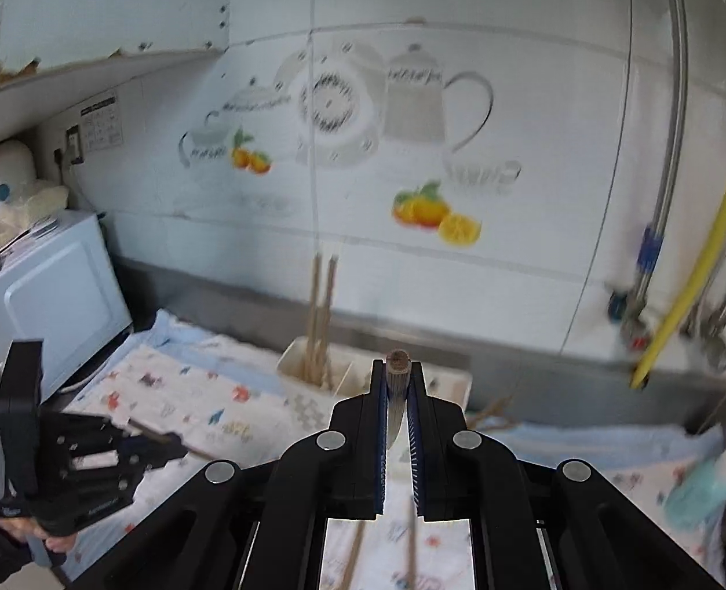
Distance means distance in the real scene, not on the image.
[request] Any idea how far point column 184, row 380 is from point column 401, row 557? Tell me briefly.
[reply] My estimate is 41.8 centimetres.
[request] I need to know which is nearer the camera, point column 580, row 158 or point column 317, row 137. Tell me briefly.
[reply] Closer: point column 580, row 158
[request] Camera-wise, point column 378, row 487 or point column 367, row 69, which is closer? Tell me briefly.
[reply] Going with point column 378, row 487.
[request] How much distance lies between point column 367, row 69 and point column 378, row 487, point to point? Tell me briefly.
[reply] My estimate is 36.7 centimetres.
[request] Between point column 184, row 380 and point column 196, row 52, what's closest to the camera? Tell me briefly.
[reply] Point column 196, row 52 is closer to the camera.
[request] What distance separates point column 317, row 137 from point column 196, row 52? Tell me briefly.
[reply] It comes to 19.1 centimetres.
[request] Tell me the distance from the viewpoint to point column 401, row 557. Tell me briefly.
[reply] Point column 401, row 557 sits about 30.5 centimetres away.
